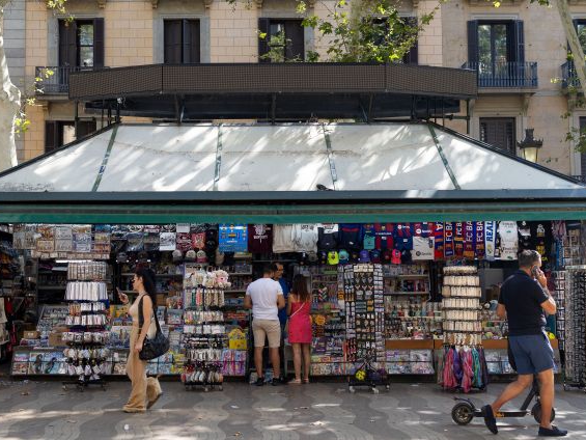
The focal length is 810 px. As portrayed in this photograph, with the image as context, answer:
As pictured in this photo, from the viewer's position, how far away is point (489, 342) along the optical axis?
12275 mm

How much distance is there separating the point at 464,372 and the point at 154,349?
14.0 feet

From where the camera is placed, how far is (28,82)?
27712 mm

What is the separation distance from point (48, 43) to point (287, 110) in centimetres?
1563

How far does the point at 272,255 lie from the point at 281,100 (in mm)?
2788

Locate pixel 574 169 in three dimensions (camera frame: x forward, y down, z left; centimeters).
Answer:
(2875, -177, -987)

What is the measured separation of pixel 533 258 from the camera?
8.48 m

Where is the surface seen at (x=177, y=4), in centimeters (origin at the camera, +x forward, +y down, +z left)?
(2834, -752, 402)

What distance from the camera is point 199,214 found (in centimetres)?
1158

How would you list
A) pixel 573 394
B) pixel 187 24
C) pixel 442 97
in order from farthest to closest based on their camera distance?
pixel 187 24, pixel 442 97, pixel 573 394

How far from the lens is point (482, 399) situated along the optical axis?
10.8 metres

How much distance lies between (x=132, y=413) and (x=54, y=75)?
20.5 metres

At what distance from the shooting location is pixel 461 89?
13.9m

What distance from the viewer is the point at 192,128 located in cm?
1392

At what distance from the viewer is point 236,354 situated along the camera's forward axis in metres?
12.2

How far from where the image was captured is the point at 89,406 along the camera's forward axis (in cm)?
1009

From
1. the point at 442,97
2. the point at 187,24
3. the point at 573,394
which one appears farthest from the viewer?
the point at 187,24

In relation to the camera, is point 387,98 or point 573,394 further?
point 387,98

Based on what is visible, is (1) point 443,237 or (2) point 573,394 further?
(1) point 443,237

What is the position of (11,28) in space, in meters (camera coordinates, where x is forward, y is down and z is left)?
(27.92, -6.61, 9.71)

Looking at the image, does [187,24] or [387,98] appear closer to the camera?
[387,98]

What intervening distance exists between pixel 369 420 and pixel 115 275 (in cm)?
645

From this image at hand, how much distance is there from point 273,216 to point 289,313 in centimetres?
161
